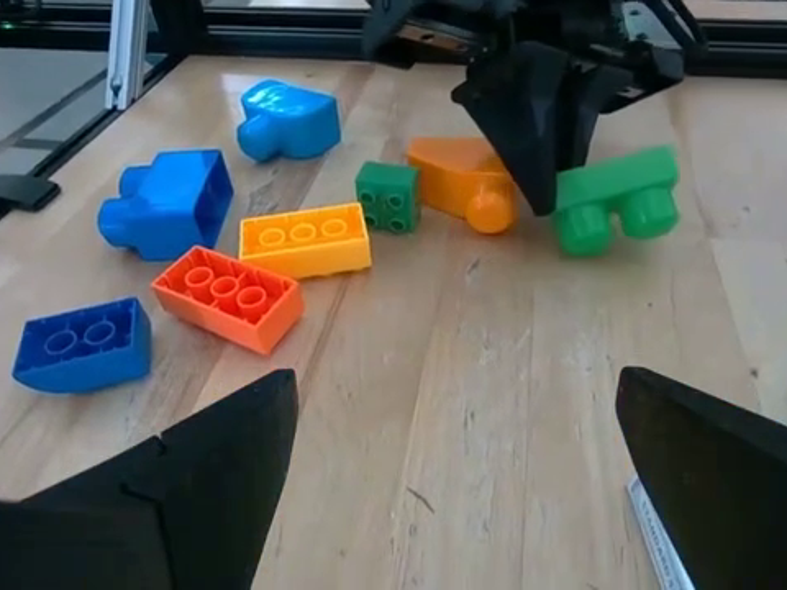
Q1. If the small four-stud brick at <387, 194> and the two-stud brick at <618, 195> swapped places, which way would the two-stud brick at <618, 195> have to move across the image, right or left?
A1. left

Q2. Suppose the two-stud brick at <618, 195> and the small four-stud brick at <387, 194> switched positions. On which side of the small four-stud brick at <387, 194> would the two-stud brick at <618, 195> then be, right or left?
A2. left

